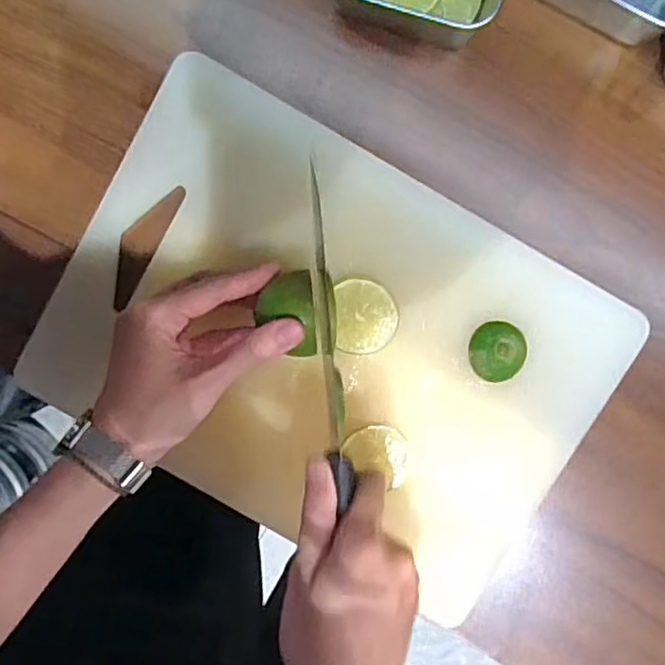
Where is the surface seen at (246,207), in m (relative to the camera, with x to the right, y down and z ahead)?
(-0.056, -0.081, 0.413)

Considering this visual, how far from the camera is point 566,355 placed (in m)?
0.41

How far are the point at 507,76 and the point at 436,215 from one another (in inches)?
3.87

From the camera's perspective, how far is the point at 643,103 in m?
0.40

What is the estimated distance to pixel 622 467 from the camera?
42.6 centimetres

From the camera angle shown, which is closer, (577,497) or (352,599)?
(352,599)

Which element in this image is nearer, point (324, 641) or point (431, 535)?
point (324, 641)

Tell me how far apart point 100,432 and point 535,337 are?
26.9 cm

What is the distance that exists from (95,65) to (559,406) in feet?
1.22

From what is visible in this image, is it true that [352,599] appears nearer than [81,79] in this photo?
Yes

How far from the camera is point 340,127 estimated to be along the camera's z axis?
0.41 meters

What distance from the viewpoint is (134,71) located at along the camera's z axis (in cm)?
41.3

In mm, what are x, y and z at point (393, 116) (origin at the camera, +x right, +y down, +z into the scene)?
(39, -138, 408)

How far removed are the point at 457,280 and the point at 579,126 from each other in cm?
12.3

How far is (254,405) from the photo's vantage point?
0.43 m

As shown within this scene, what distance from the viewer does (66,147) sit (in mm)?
419

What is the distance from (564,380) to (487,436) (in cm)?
6.1

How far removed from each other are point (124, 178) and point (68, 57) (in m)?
0.09

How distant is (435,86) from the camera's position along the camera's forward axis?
1.332ft

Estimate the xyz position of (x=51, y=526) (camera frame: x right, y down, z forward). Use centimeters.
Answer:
(-14.1, 9.8, 32.0)

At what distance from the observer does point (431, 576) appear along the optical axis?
1.406ft
